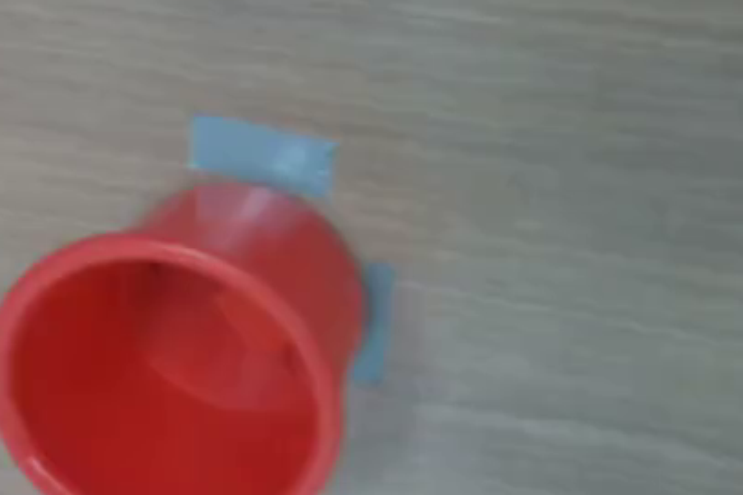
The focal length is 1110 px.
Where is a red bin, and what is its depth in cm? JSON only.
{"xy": [168, 355], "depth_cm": 36.5}
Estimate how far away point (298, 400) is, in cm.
35.7
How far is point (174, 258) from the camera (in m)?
0.275
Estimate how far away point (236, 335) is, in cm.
36.1
